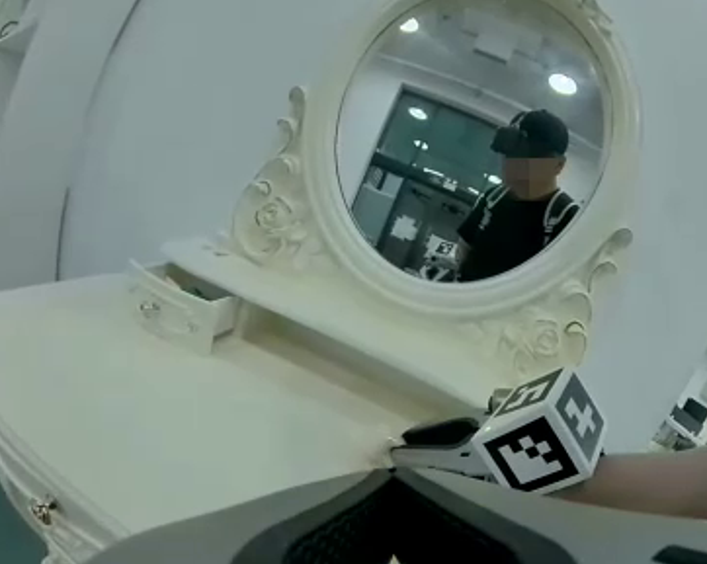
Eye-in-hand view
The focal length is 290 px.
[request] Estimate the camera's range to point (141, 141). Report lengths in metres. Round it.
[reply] 0.64
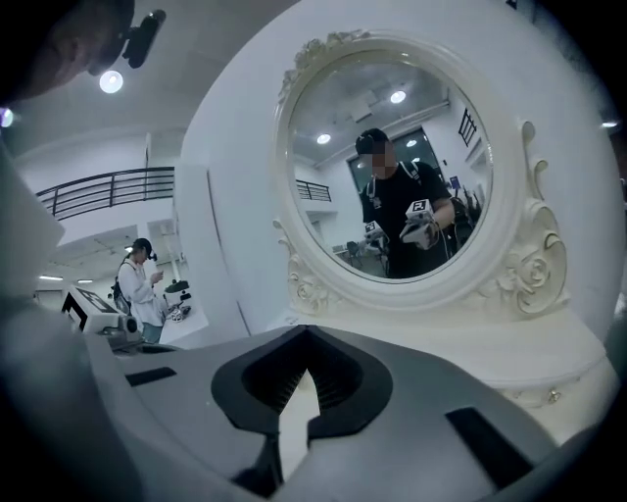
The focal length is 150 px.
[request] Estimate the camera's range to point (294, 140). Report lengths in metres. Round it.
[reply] 0.37
